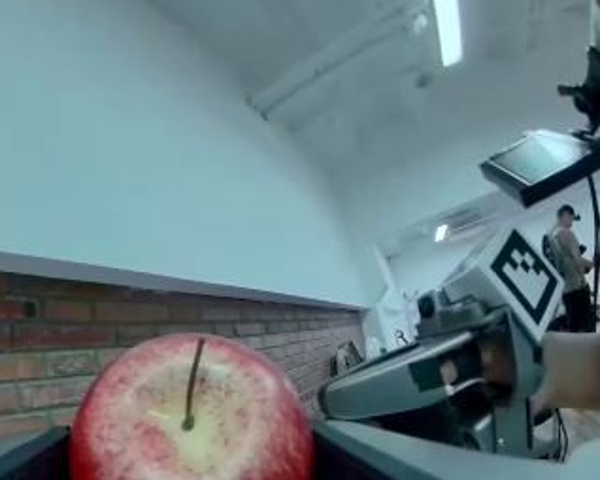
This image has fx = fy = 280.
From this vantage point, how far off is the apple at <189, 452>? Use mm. I'd estimate 50 mm.
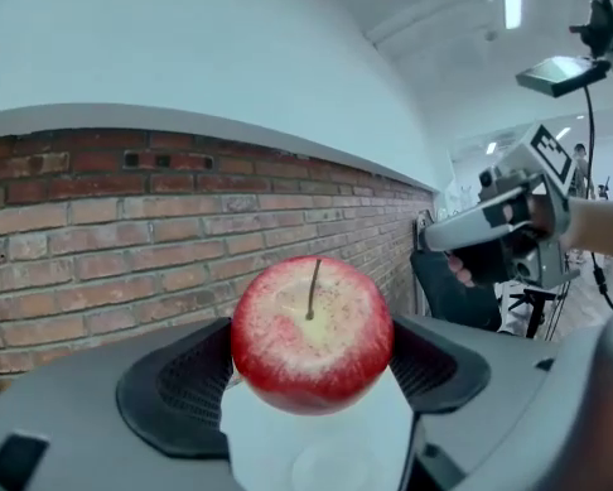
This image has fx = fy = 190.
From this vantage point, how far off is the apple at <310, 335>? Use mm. I'd estimate 63 mm.
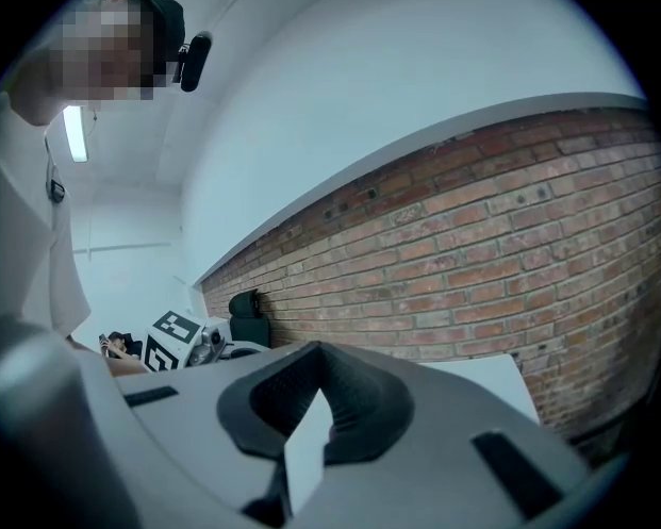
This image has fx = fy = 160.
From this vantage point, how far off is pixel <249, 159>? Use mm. I'd estimate 704 mm.
